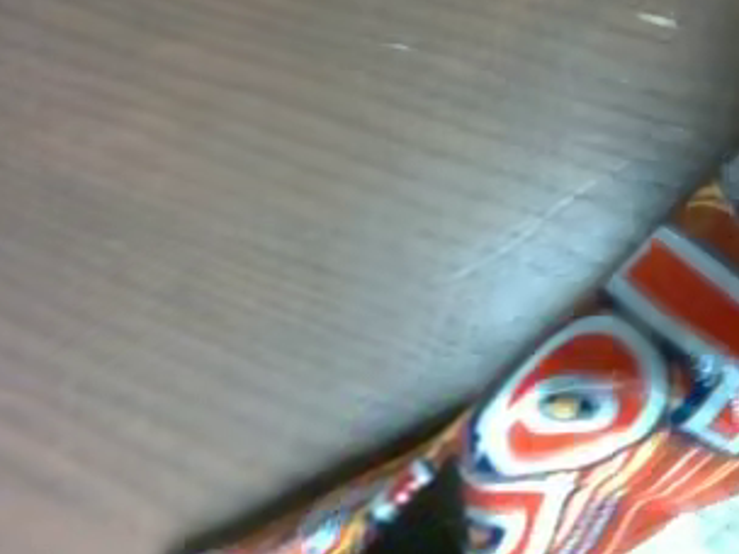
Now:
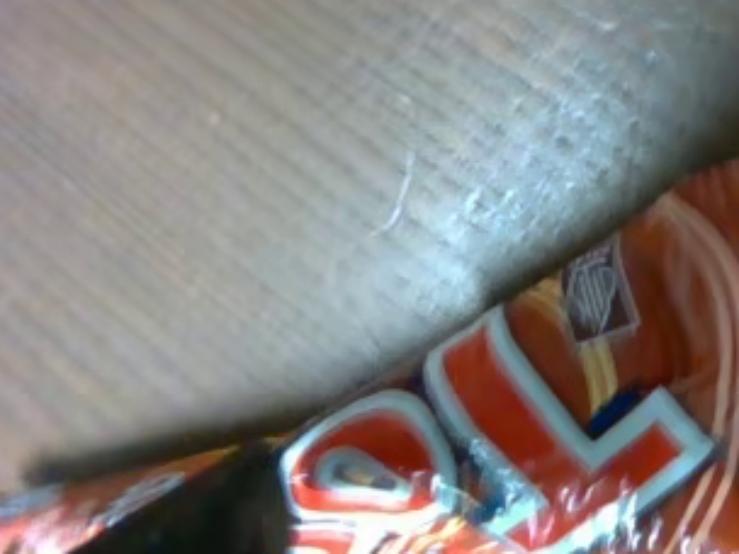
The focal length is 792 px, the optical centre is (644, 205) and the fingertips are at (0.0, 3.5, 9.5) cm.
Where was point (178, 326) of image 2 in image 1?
[268, 351]
